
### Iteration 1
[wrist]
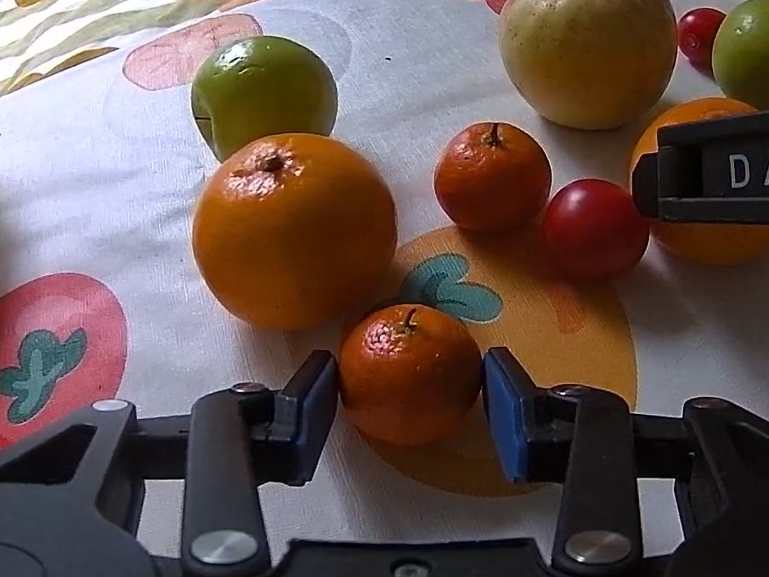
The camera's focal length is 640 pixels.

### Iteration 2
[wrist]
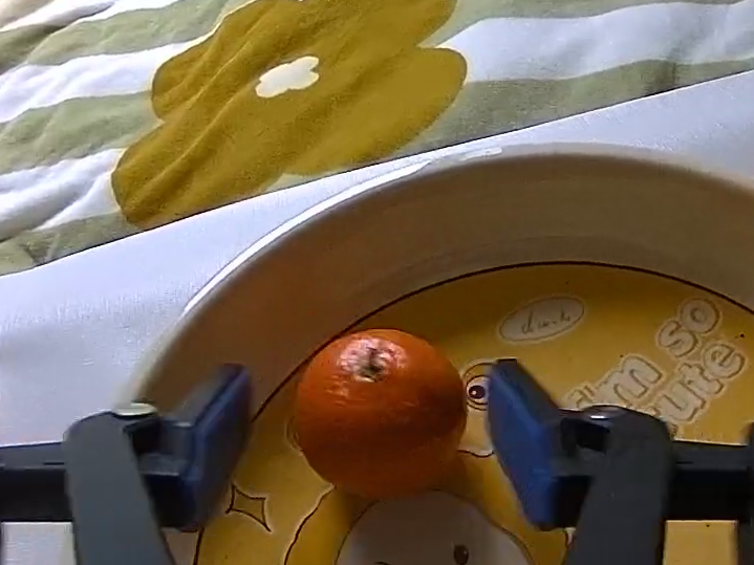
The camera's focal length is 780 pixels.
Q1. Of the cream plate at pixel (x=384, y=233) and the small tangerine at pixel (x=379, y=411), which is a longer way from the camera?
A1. cream plate

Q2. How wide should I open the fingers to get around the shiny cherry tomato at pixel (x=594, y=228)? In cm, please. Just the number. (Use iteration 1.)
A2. 3.4

